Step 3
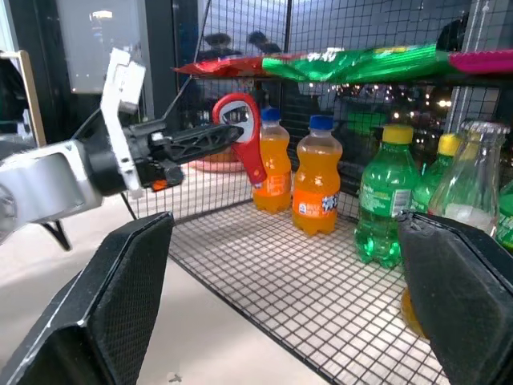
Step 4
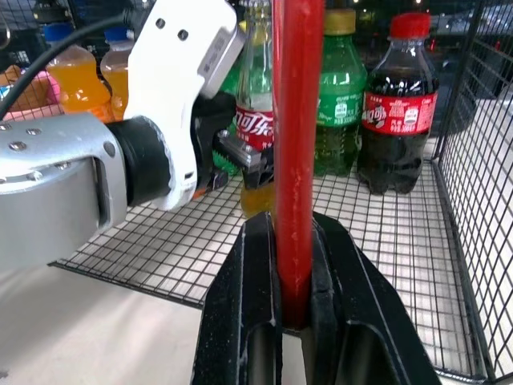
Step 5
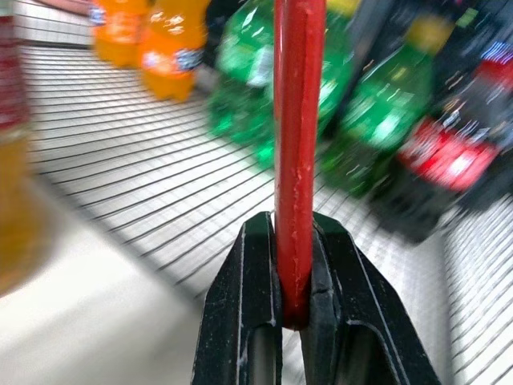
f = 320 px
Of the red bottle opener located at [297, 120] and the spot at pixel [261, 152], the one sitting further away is the spot at pixel [261, 152].
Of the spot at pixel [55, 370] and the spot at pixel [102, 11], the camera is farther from the spot at pixel [102, 11].
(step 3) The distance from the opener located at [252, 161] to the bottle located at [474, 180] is 20.4 centimeters.
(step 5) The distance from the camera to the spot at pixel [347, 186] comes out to 30.4 centimeters.
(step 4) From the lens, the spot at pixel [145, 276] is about 24.6 centimeters away.
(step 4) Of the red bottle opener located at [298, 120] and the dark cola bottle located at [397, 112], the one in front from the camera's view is the red bottle opener.
